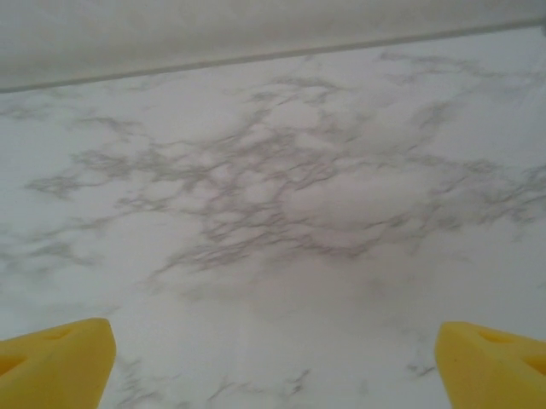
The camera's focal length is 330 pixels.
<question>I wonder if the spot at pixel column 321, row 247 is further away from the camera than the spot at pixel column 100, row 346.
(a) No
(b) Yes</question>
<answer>b</answer>
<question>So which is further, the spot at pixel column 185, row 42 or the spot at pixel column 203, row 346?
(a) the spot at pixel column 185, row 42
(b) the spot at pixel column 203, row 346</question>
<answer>a</answer>
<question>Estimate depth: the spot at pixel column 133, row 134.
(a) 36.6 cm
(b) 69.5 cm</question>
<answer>a</answer>
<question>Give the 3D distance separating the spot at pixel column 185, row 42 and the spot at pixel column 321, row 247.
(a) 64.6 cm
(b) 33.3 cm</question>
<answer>b</answer>
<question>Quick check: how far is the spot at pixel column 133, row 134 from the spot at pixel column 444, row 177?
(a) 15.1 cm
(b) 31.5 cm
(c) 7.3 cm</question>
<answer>b</answer>
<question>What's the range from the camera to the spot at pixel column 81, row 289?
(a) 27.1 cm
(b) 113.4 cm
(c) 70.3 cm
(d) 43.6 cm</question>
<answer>a</answer>
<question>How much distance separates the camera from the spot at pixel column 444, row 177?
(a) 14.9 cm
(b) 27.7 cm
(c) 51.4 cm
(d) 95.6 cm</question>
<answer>b</answer>
